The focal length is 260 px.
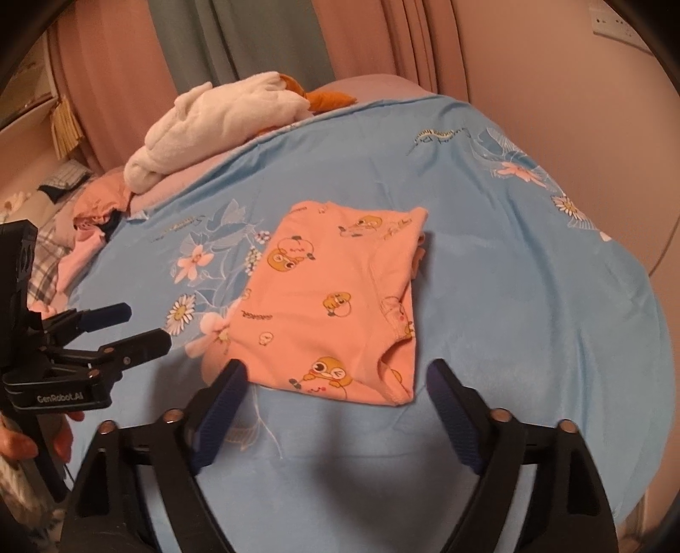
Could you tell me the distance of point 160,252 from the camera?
43.7 centimetres

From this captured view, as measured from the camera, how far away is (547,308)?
0.18m

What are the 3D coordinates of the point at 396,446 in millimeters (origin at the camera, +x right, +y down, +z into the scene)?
(39, 106, 154)

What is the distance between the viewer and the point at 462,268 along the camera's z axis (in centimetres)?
23.8

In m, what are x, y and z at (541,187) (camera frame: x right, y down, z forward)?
(0.312, -0.160, 0.292)

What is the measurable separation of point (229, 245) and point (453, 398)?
37.4cm

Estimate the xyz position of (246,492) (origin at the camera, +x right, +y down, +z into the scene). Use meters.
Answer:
(-0.070, 0.153, 0.145)

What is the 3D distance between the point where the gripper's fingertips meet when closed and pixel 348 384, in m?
0.06

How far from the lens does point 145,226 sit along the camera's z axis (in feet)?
1.77

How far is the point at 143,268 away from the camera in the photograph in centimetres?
41.7

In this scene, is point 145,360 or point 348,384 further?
point 348,384

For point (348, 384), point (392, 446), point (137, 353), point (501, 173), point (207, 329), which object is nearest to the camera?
point (137, 353)

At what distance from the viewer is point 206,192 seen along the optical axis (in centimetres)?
52.1

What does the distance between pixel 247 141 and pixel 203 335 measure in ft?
1.77

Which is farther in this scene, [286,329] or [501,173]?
[501,173]

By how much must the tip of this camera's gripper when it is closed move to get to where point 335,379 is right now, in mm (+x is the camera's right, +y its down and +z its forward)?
(-4, 28, 56)

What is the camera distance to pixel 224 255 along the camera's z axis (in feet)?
1.17

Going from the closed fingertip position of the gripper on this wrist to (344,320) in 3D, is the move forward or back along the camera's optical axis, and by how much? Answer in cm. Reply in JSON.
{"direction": "forward", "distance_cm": 7.2}

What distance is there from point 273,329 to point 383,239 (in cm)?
12.0

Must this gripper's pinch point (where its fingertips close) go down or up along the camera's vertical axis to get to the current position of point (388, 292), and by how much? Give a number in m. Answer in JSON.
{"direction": "up", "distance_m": 0.035}

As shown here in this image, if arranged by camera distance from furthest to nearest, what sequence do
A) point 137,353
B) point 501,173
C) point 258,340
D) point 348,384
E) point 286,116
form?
point 286,116 → point 501,173 → point 258,340 → point 348,384 → point 137,353

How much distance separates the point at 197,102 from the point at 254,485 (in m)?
0.75

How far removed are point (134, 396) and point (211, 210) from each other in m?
0.39

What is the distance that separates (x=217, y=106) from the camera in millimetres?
471

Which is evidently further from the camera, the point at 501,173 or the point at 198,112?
the point at 198,112

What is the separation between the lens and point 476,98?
0.91 metres

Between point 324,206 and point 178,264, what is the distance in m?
0.27
